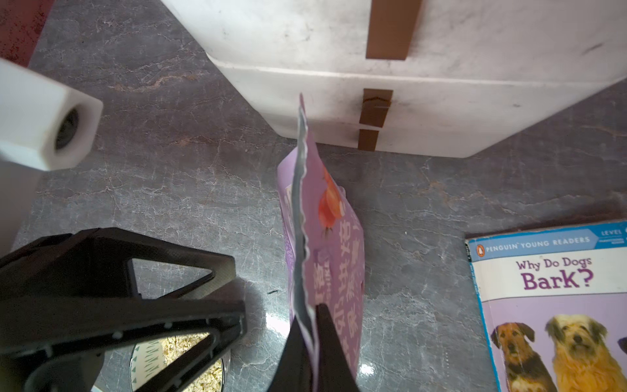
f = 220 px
(1) What's the distance from my viewpoint to the blue-edged book at (556, 306) (centimeters)?
Solution: 22.7 centimeters.
(2) Identify the one closer to the camera: the spot at (315, 336) or the spot at (405, 305).
Solution: The spot at (315, 336).
(3) Is it the spot at (426, 68) or the spot at (105, 183) that's closer to the camera?
Solution: The spot at (426, 68).
(4) What is the Euclidean distance between the blue-edged book at (556, 306) and the spot at (315, 336) (centimeters)?
Solution: 30.6 centimeters.
(5) Does the spot at (504, 377) lie farther from the camera than the spot at (155, 234)? Answer yes or no.
Solution: No.
